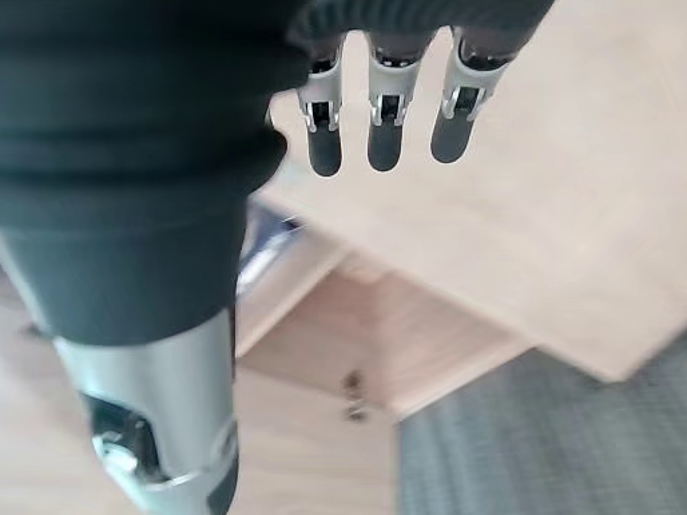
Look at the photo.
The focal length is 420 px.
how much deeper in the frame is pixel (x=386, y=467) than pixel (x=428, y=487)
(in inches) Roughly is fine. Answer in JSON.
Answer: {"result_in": 5}
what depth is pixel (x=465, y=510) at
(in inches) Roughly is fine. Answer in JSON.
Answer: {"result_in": 27}
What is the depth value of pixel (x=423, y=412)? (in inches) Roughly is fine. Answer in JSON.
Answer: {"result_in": 32}
